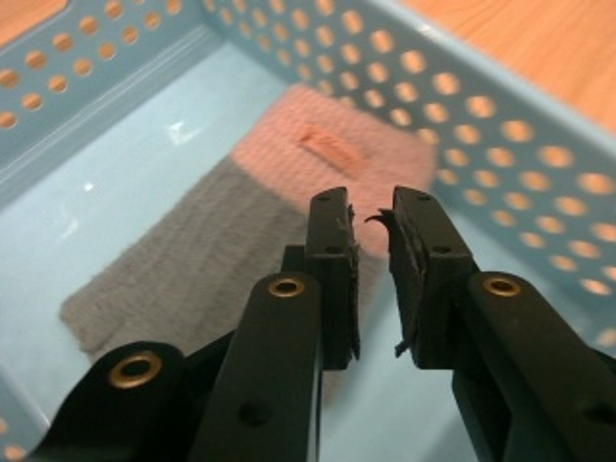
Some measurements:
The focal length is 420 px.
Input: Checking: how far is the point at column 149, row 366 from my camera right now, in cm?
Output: Roughly 6.4 cm
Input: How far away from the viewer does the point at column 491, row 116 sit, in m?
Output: Roughly 0.140 m
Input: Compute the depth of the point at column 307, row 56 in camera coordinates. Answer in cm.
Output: Roughly 20.3 cm
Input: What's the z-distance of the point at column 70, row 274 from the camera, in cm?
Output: Roughly 20.9 cm
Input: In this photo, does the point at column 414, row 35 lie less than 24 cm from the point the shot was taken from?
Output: Yes
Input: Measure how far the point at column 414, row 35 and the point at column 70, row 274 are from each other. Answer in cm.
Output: Roughly 18.7 cm
